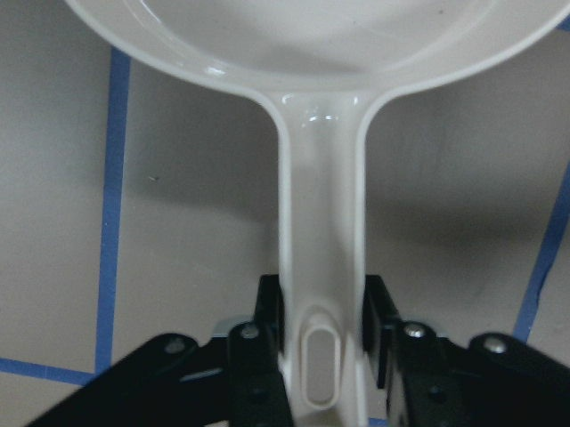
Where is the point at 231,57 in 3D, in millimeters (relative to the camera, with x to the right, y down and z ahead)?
(-24, -64, 170)

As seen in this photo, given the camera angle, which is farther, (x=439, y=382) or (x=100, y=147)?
(x=100, y=147)

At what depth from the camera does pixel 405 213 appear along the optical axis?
213 millimetres

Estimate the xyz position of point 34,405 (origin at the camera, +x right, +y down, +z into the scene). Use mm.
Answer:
(-143, 109, 230)

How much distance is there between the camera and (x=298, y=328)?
0.148 m

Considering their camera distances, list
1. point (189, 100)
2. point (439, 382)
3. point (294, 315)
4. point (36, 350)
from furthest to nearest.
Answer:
1. point (36, 350)
2. point (189, 100)
3. point (294, 315)
4. point (439, 382)

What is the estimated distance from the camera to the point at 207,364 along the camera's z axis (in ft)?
0.336

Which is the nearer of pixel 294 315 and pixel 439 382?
pixel 439 382

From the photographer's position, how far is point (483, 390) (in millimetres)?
103

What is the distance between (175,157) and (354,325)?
0.404 feet

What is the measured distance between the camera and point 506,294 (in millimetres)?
218

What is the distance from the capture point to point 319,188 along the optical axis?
15.4cm

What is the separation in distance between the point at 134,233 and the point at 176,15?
0.109 metres

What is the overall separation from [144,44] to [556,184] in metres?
0.204

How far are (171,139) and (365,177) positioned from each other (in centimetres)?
10.0

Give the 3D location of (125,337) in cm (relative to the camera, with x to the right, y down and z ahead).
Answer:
(-8.9, 6.8, 22.4)

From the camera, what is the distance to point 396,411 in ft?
0.311

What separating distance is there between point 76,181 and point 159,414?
155mm

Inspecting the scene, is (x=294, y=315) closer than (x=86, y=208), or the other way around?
(x=294, y=315)

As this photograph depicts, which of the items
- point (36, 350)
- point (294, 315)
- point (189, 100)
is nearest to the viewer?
point (294, 315)

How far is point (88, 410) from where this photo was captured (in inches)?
3.31

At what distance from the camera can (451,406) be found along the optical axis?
0.081 m

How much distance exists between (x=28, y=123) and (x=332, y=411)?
0.198 metres
